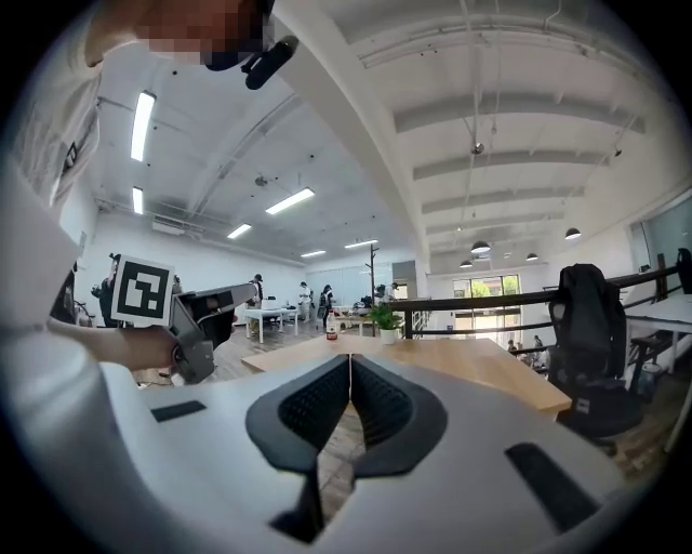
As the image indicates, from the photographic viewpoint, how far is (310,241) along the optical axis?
7175 millimetres

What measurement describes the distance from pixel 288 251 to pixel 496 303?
6.925 m

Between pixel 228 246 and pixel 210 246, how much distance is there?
61.6cm

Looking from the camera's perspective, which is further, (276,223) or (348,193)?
(276,223)

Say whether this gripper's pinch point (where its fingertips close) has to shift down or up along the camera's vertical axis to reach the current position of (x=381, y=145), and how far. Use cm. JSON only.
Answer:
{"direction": "up", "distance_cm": 115.4}

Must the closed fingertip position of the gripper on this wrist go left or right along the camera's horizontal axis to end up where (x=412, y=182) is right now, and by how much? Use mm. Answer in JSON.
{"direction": "right", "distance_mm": 1484}

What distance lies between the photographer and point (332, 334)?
1019 millimetres

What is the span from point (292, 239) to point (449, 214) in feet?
20.394

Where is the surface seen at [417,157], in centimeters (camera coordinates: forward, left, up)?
(279.8, -142.0, 238.4)

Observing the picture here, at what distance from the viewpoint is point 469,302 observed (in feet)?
3.465

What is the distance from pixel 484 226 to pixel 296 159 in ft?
19.932

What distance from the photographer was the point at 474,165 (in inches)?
102.77

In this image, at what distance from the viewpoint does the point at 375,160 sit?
118.0 centimetres

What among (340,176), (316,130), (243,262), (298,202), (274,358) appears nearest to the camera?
(274,358)

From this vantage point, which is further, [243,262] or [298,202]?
[243,262]

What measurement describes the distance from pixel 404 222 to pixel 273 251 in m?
5.427

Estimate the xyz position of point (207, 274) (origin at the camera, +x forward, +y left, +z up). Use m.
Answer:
(4.213, 4.455, -0.021)

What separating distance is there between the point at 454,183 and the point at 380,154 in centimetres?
355.3

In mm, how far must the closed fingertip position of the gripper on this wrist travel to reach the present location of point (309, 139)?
3357

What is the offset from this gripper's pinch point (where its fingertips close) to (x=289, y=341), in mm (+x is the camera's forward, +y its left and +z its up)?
(3777, 1514, -1684)

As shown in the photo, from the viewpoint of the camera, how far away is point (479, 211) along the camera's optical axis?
4.169 meters

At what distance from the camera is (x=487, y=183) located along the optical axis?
3107 millimetres

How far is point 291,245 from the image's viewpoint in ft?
22.699

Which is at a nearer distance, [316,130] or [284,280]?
[316,130]

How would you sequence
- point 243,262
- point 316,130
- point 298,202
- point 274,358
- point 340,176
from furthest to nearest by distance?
1. point 243,262
2. point 298,202
3. point 340,176
4. point 316,130
5. point 274,358

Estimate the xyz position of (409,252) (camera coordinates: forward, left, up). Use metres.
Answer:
(6.019, -2.320, 0.803)

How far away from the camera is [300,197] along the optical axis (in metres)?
2.736
